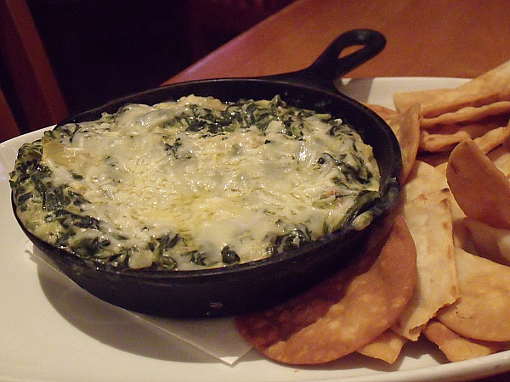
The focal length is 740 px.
Prompt: Estimate the distance between the camera and the skillet handle at (336,62). [centimetres]
Response: 39.9 cm.

Prompt: Measure the melted cheese at (202,182) for me, longest side. [centimetres]
Response: 13.4 cm.

Prompt: What is the Euclidean distance between the melted cheese at (202,182) and the tortilla chip at (339,306) (centimetres)?
Response: 7.3 cm.

